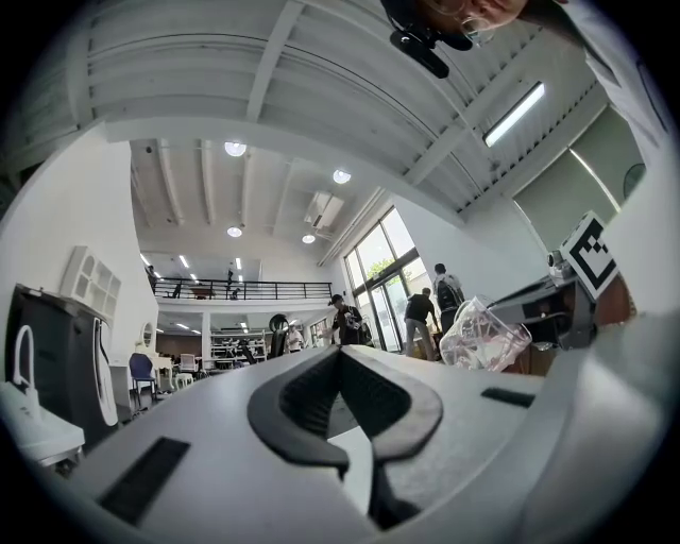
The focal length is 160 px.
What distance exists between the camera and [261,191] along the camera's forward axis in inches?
207.24

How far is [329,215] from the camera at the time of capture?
5.960 meters

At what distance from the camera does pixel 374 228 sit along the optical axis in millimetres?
6024

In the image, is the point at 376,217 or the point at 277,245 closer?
the point at 376,217

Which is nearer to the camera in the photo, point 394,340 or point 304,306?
point 394,340

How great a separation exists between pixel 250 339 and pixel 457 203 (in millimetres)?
7460

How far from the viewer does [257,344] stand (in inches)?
206.74

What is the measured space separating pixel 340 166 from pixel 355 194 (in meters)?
4.998

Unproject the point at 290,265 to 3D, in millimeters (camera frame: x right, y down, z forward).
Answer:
(-2232, -212, 7420)

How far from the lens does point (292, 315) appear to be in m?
7.005

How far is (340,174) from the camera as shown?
428.3 centimetres

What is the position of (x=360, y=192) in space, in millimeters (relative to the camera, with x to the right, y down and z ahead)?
(880, -2922, 5701)

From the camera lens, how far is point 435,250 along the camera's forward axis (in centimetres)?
353.9

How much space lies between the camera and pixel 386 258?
544.5 centimetres

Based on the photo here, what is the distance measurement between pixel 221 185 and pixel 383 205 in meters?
5.797

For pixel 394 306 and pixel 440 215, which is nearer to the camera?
pixel 440 215

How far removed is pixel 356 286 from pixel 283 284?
322.2 centimetres

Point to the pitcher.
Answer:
[483, 336]
